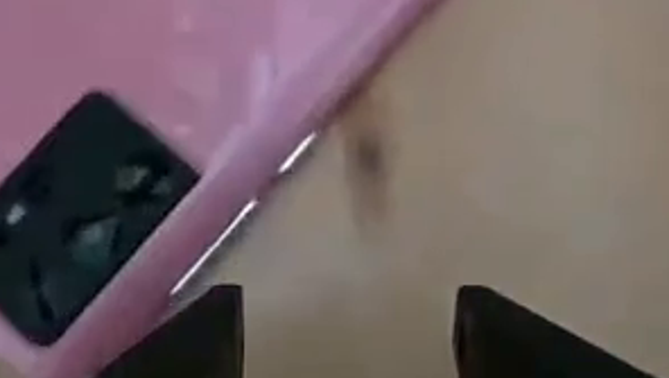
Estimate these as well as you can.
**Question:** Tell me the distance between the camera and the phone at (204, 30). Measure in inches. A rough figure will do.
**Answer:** 5

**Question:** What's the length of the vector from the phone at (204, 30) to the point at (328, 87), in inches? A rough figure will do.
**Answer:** 1

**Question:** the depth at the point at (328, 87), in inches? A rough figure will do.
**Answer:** 5

